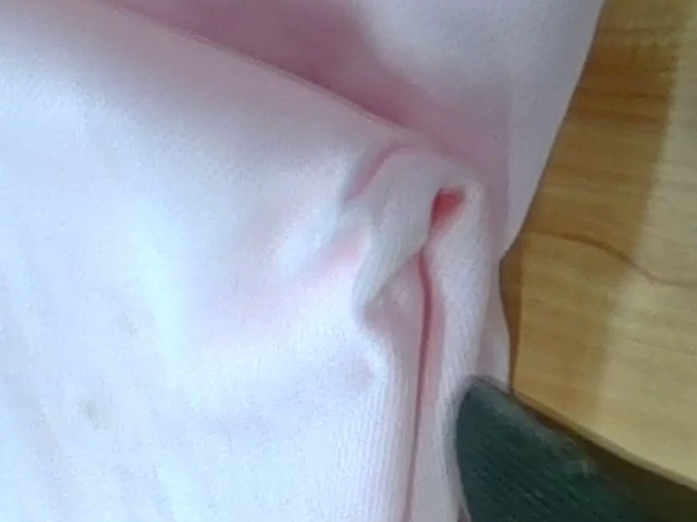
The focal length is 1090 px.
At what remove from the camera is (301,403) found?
19.0 cm

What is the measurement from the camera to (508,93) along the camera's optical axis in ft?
0.594

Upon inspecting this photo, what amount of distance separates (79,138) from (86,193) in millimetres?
12

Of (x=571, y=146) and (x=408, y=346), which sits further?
(x=571, y=146)

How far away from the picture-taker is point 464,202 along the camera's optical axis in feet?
0.561

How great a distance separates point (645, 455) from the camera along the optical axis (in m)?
0.214

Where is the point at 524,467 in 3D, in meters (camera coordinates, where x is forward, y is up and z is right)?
(0.125, -0.023, 0.019)

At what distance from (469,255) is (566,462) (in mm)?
64

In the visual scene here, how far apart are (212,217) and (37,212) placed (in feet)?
0.162

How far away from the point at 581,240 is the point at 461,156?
0.100ft

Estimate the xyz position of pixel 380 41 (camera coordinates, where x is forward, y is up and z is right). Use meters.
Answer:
(0.191, 0.038, 0.005)

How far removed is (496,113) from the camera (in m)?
0.183

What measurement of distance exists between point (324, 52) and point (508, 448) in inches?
3.70

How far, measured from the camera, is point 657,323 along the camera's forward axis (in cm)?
20.1

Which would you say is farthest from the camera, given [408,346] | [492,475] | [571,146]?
[571,146]

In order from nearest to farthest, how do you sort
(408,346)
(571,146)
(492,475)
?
(492,475)
(408,346)
(571,146)

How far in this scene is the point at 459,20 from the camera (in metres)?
0.182

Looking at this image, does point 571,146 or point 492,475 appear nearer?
point 492,475

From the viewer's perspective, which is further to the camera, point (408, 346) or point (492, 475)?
point (408, 346)

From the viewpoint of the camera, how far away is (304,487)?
198mm

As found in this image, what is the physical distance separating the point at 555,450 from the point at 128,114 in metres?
0.098

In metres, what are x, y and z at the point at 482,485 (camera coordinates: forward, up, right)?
(0.140, -0.028, 0.016)

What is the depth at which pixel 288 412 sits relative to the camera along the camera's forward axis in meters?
0.192
